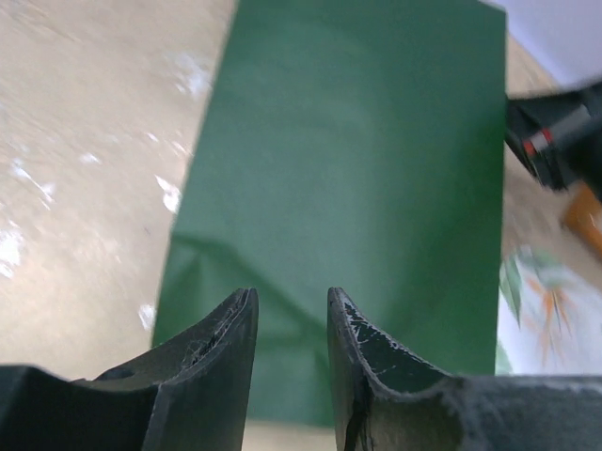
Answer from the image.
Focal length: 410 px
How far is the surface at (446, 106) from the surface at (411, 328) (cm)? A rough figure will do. 18 cm
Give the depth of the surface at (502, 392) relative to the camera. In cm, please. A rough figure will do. 3 cm
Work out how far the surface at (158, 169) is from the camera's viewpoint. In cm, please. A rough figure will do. 34 cm
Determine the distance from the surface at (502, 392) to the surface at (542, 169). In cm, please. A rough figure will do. 35 cm
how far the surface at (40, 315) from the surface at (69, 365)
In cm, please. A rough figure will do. 4 cm
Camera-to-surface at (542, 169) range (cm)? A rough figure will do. 32 cm
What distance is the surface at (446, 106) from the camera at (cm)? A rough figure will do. 33 cm
